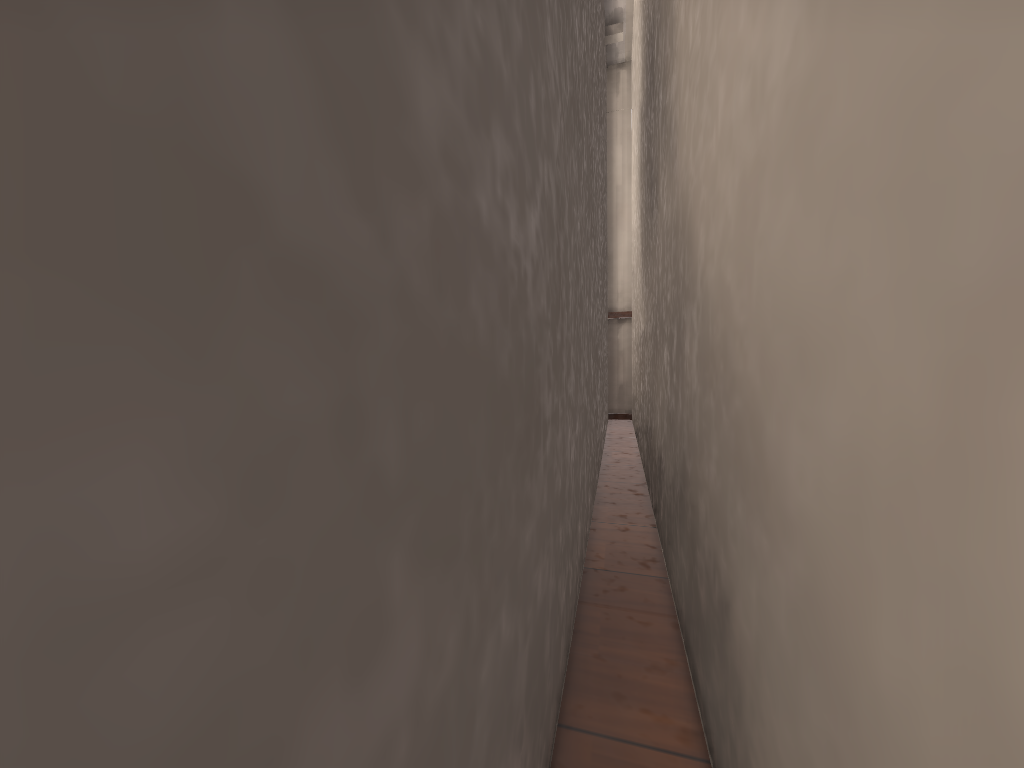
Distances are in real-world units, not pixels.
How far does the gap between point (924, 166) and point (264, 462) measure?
0.818ft

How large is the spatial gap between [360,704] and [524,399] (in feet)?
0.843

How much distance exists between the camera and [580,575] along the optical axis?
2.875 feet

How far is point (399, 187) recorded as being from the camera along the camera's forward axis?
15.5 centimetres

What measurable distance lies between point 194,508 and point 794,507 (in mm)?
314

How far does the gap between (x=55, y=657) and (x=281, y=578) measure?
4.3 centimetres

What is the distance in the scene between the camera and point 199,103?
81 mm

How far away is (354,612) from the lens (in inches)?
5.02

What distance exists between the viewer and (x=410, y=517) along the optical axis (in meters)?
0.162

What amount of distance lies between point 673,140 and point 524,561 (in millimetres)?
872

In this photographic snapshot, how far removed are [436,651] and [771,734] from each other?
0.297m

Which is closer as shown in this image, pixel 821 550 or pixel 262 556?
pixel 262 556

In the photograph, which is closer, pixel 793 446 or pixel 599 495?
pixel 793 446

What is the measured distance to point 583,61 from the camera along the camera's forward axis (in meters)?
1.002

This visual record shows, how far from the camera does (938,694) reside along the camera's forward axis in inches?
5.46

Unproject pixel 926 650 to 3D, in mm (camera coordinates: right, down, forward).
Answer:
(159, 102, 144)

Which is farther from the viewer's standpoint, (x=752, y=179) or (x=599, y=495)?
(x=599, y=495)

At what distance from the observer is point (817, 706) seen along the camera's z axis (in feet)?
0.733

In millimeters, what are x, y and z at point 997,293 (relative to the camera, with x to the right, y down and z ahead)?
(151, -28, 117)

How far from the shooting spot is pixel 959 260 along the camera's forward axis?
130mm

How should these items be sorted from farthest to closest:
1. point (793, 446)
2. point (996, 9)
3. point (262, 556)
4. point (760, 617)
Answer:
point (760, 617), point (793, 446), point (996, 9), point (262, 556)

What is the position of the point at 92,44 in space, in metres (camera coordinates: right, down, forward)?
(-0.072, -0.058, 0.064)

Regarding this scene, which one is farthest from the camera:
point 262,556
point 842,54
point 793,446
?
point 793,446
